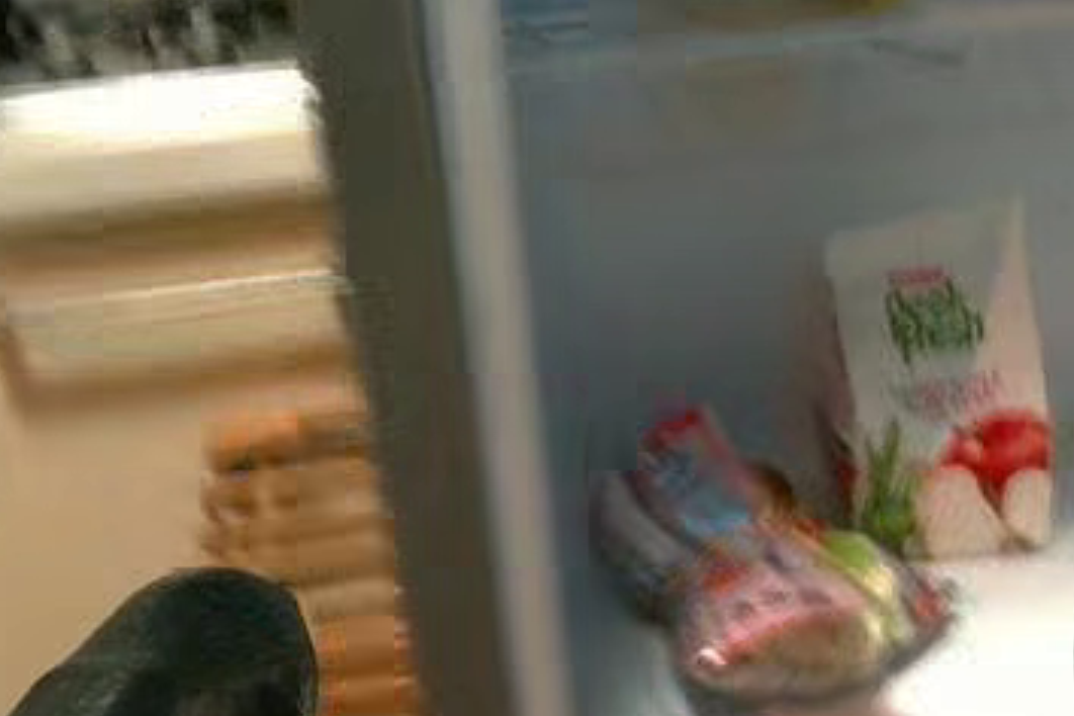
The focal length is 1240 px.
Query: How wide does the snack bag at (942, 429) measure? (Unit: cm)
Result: 7.1 centimeters
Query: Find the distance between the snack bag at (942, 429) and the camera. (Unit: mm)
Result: 415 millimeters
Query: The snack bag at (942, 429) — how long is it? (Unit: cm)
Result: 11.5 centimeters
